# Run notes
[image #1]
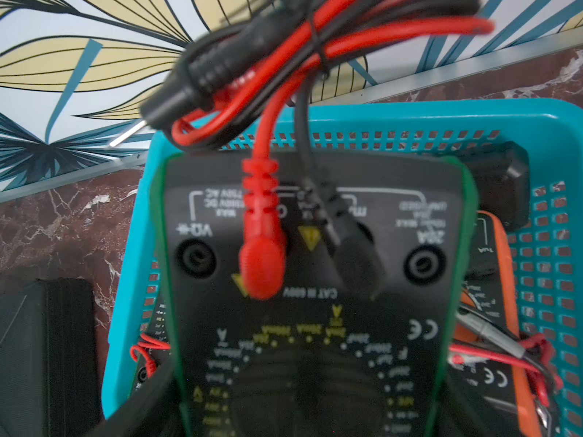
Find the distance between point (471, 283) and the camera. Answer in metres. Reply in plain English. Point (471, 283) is at a depth of 0.155 m.
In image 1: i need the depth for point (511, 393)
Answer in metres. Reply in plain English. The camera is separated from point (511, 393) by 0.120 m.
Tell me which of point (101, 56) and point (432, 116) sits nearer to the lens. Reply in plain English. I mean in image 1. Of point (101, 56) and point (432, 116), the lower depth value goes to point (432, 116).
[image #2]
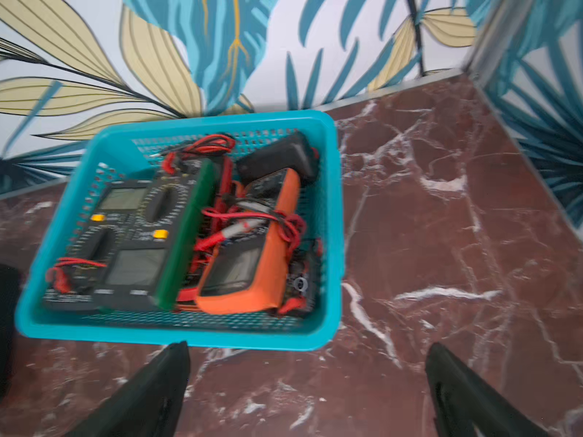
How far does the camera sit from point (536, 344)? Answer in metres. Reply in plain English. Looking through the camera, point (536, 344) is about 0.274 m away.
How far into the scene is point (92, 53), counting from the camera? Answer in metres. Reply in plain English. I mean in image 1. From the lens, point (92, 53) is about 0.247 m away.
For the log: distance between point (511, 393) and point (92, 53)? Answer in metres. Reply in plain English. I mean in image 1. Between point (511, 393) and point (92, 53), the distance is 0.404 m.
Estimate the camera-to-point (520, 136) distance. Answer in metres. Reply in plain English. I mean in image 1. In camera coordinates, point (520, 136) has a depth of 0.174 m.
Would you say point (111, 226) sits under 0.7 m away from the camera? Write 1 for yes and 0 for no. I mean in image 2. 1
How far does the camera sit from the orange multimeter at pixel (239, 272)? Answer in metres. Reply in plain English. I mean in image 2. Looking through the camera, the orange multimeter at pixel (239, 272) is about 0.227 m away.
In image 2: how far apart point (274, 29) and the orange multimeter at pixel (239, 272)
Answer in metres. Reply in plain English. In the real scene, point (274, 29) and the orange multimeter at pixel (239, 272) are separated by 0.334 m, point to point.
